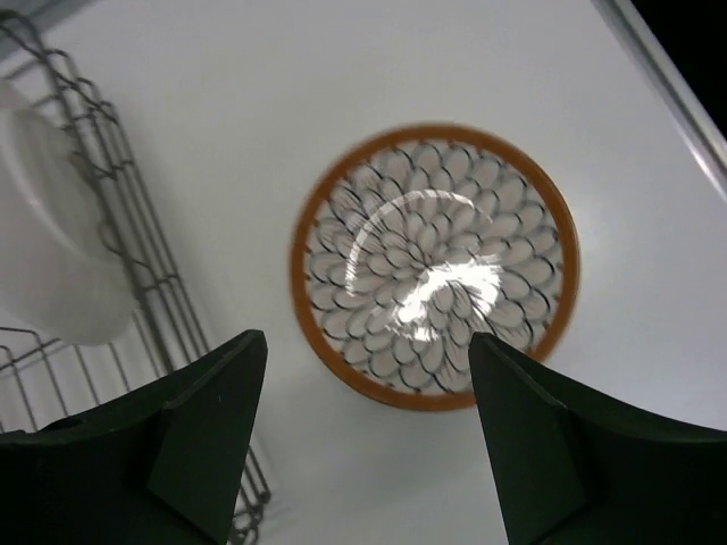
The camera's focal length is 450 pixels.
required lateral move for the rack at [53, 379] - left
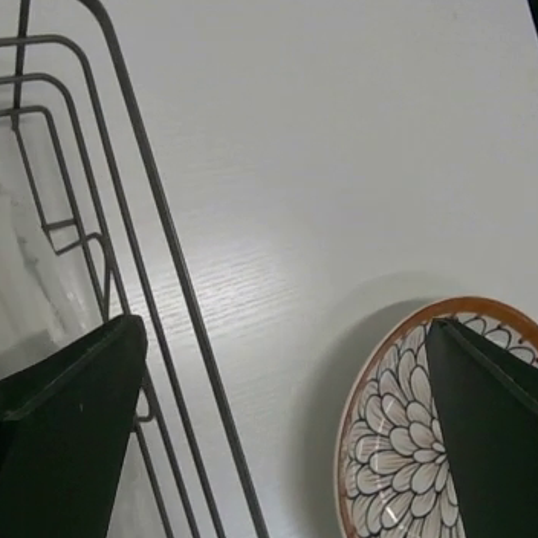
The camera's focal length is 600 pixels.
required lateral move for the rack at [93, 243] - left
